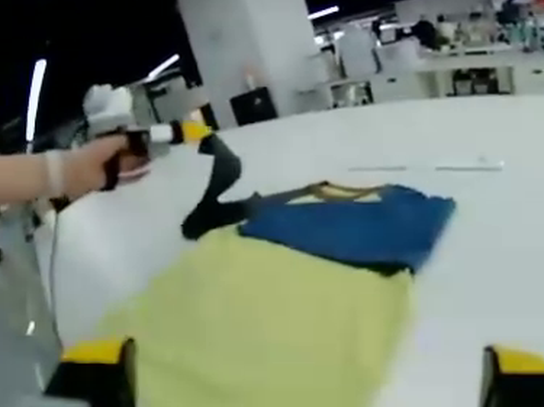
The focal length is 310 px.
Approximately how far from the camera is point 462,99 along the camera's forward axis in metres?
0.82

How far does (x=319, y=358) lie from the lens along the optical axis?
0.759 feet

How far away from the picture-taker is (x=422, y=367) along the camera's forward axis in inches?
7.41

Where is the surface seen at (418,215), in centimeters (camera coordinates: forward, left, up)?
(35.6, -18.6, -1.5)

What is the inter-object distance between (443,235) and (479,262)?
2.59 inches

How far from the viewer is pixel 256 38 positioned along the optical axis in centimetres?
255.2

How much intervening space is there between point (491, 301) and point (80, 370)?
290 millimetres

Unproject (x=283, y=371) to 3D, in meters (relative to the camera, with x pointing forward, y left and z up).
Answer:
(0.232, -0.007, -0.143)

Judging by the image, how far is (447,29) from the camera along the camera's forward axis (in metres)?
4.21

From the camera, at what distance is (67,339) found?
366 millimetres

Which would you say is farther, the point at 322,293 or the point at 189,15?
the point at 189,15

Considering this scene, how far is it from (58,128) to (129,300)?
6.02 meters

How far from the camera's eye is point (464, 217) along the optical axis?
0.33 meters

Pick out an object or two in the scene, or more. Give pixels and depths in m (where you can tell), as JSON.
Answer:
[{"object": "yellow template", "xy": [261, 345], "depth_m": 0.267}, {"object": "blue garment", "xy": [356, 222], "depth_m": 0.388}, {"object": "dark sleeve", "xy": [215, 186]}]

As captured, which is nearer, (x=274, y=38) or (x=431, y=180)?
(x=431, y=180)

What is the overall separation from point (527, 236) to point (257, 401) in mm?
323

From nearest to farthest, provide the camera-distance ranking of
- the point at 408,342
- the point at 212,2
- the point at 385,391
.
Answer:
the point at 385,391 → the point at 408,342 → the point at 212,2

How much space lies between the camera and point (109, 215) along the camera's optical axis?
924 millimetres
